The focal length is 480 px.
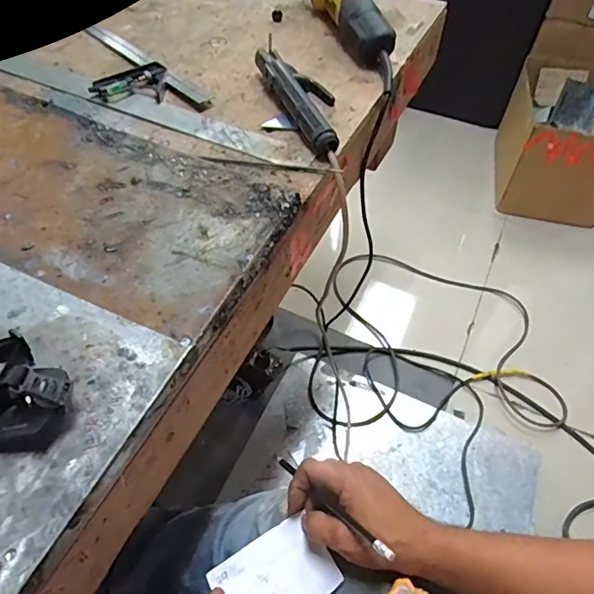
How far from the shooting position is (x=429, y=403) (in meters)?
1.087

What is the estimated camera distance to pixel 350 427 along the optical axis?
1028 millimetres

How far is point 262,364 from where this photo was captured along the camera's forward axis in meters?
1.120

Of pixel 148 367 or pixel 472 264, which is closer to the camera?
pixel 148 367

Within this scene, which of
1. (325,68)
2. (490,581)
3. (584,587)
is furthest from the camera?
(325,68)

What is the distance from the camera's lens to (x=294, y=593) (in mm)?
433

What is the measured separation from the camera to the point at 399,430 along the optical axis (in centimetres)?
104.2

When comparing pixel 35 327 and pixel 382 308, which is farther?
pixel 382 308

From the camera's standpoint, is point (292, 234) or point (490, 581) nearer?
point (490, 581)

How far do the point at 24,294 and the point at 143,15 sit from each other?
56.0 centimetres

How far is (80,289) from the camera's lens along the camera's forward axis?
421 millimetres

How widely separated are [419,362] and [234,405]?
44.3cm

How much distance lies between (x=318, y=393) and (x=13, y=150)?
767 mm

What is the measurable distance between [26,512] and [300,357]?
881 millimetres

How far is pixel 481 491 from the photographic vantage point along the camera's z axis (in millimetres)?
969

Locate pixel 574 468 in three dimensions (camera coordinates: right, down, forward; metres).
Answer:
(0.577, 0.357, 1.009)

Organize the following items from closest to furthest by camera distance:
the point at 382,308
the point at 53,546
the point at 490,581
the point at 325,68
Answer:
the point at 53,546 → the point at 490,581 → the point at 325,68 → the point at 382,308

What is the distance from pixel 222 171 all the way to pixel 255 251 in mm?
114

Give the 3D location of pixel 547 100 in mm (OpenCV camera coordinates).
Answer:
(805, -631, 1558)

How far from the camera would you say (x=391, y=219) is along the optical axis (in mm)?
1795

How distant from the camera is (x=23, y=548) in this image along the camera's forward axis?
0.296 m

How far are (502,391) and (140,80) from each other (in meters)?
0.959

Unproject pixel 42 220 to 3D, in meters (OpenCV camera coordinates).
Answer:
(-0.247, -0.075, 0.470)
